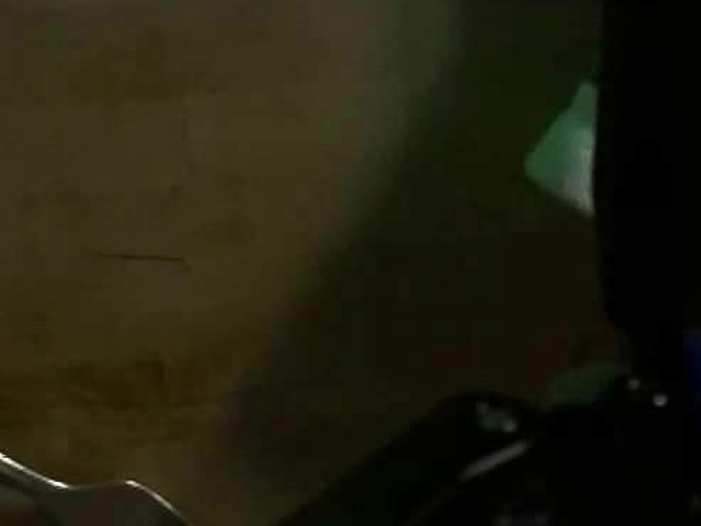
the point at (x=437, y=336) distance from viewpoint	293 millimetres
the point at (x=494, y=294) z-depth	290 millimetres
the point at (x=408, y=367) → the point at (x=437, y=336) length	12 millimetres
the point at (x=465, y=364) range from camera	295 millimetres
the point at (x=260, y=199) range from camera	282 millimetres
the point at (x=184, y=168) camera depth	280 millimetres
